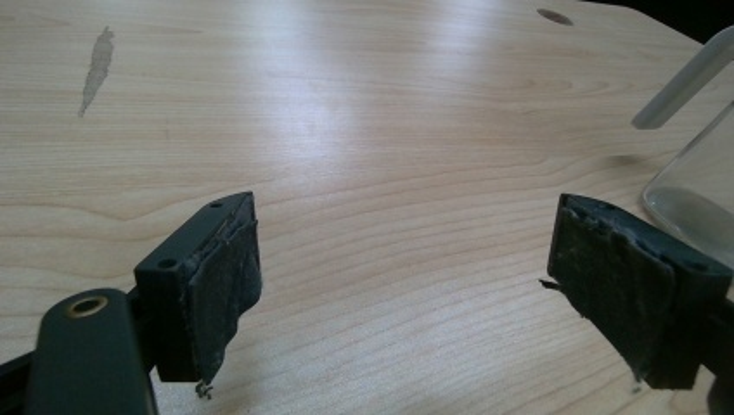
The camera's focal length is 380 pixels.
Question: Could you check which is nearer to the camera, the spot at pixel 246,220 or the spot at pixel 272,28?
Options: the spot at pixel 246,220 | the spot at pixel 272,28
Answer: the spot at pixel 246,220

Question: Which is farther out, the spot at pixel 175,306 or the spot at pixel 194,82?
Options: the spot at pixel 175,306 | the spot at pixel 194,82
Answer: the spot at pixel 194,82

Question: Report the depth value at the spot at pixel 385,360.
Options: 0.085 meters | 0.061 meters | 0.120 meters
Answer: 0.120 meters

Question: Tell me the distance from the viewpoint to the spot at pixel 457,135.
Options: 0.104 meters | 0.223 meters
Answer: 0.223 meters

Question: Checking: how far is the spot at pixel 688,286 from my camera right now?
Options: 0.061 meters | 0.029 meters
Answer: 0.061 meters

